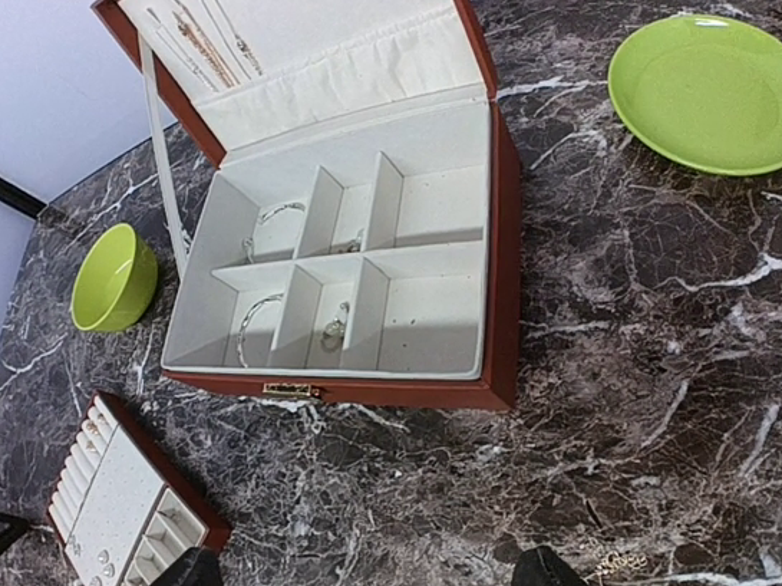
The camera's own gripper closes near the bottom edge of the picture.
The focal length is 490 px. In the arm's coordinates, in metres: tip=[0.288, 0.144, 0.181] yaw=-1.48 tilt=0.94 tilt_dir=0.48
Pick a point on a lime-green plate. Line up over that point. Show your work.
Lime-green plate: pixel (712, 91)
Where the gripper would land: (520, 537)
Offset right in the picture ≈ 0.178 m
Offset up in the picture ≈ 0.251 m
Picture right, in the arm's axes = (cos(yaw), sin(yaw)) = (cos(-1.48), sin(-1.48)) = (0.091, -0.996)
Picture up, in the arm's axes = (-sin(yaw), cos(yaw)) = (0.996, 0.091)
Move = offset right × picture right + offset up × picture up = 0.178 × (0.091, -0.996) + 0.251 × (0.996, 0.091) = (0.266, -0.154) m
Goal = tip + move = (0.288, 0.144) + (0.266, -0.154) = (0.554, -0.010) m
Distance to move = √(0.266² + (-0.154)²) = 0.307 m
Lined up before moving (within 0.02 m)? 0.307 ≥ 0.02, so no
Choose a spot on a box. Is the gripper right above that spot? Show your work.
Box: pixel (352, 275)
Where the gripper would land: (520, 537)
Offset right in the picture ≈ -0.092 m
Offset up in the picture ≈ 0.170 m
Picture right, in the arm's axes = (cos(yaw), sin(yaw)) = (cos(-1.48), sin(-1.48)) = (0.091, -0.996)
Picture up, in the arm's axes = (-sin(yaw), cos(yaw)) = (0.996, 0.091)
Move = offset right × picture right + offset up × picture up = -0.092 × (0.091, -0.996) + 0.170 × (0.996, 0.091) = (0.161, 0.107) m
Goal = tip + move = (0.288, 0.144) + (0.161, 0.107) = (0.449, 0.251) m
Distance to move = √(0.161² + 0.107²) = 0.193 m
Lined up (within 0.02 m)? 0.193 ≥ 0.02, so no
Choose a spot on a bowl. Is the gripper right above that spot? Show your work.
Bowl: pixel (122, 302)
Where the gripper would land: (520, 537)
Offset right in the picture ≈ -0.318 m
Offset up in the picture ≈ 0.192 m
Picture right, in the arm's axes = (cos(yaw), sin(yaw)) = (cos(-1.48), sin(-1.48)) = (0.091, -0.996)
Picture up, in the arm's axes = (-sin(yaw), cos(yaw)) = (0.996, 0.091)
Move = offset right × picture right + offset up × picture up = -0.318 × (0.091, -0.996) + 0.192 × (0.996, 0.091) = (0.162, 0.334) m
Goal = tip + move = (0.288, 0.144) + (0.162, 0.334) = (0.450, 0.478) m
Distance to move = √(0.162² + 0.334²) = 0.371 m
Lined up (within 0.02 m)? 0.371 ≥ 0.02, so no
